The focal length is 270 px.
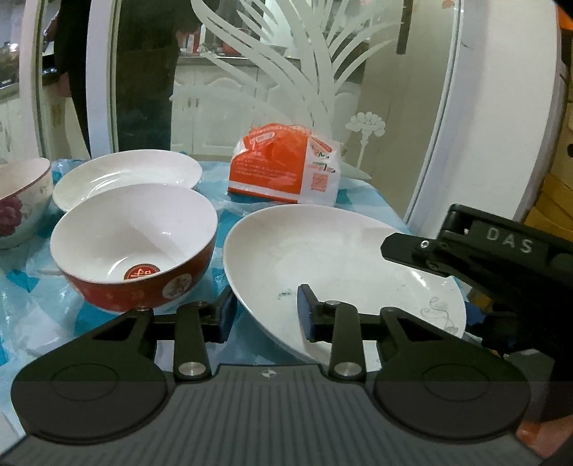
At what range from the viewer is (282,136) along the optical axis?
236 millimetres

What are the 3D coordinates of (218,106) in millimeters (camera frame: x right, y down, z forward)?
(-81, -167, 347)

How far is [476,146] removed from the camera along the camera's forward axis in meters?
0.297

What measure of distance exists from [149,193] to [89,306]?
9.3 cm

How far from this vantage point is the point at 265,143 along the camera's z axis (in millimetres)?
230

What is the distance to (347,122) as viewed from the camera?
0.359 m

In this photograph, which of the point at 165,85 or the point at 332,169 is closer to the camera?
the point at 332,169

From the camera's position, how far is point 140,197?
179 mm

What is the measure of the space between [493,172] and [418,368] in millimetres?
353

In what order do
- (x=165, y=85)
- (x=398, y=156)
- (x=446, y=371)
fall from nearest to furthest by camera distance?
(x=446, y=371) < (x=165, y=85) < (x=398, y=156)

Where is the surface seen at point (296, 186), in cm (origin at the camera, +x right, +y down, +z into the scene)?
(1.9, -3.4, 24.0)

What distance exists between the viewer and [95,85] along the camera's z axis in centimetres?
30.4

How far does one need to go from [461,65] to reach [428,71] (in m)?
0.059

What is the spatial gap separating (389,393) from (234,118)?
37.3 centimetres

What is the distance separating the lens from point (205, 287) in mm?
170

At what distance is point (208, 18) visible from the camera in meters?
0.272

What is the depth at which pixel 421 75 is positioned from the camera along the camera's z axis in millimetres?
310

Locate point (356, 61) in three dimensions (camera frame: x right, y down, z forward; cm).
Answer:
(11.3, -22.6, 30.6)

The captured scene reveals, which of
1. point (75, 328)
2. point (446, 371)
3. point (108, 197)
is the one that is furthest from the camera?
point (108, 197)

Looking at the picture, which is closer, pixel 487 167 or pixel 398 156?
pixel 487 167

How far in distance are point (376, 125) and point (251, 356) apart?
0.358m

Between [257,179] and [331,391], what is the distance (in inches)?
8.11

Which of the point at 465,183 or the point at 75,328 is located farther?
the point at 465,183
